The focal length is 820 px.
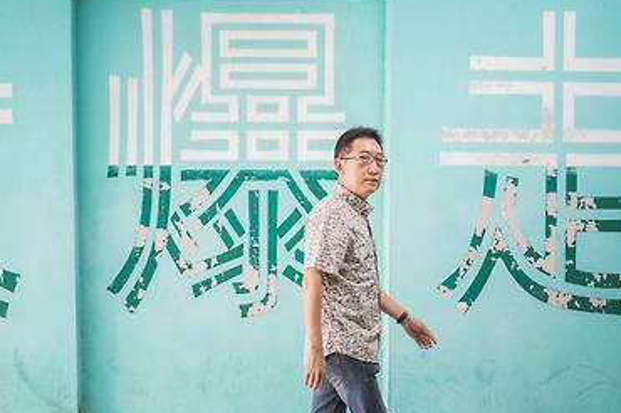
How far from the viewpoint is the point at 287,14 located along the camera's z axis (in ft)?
14.1

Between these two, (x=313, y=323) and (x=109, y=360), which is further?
(x=109, y=360)

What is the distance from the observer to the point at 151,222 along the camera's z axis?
13.9ft

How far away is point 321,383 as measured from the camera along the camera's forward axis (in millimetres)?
3361

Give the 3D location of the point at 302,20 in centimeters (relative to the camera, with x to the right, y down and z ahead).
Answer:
(-4, -96, 432)

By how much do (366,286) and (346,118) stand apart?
1.20 meters

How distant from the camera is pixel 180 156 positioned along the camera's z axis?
4237 millimetres

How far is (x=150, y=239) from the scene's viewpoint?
4232 millimetres

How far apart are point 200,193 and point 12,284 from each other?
106cm

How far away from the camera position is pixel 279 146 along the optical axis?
431cm

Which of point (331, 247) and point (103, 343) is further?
point (103, 343)

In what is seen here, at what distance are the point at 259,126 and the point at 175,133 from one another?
1.44 feet

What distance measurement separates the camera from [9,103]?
159 inches

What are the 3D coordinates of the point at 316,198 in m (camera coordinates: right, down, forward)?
(0.03, -0.04, 4.33)

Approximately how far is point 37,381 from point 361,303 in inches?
70.2

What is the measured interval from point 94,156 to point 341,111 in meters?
1.31

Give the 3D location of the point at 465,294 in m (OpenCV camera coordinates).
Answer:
(0.80, 0.46, 4.36)

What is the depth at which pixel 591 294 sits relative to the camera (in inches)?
175

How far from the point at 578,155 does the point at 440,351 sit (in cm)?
124

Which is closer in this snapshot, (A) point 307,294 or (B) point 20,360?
(A) point 307,294

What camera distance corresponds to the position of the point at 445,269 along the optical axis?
434 cm
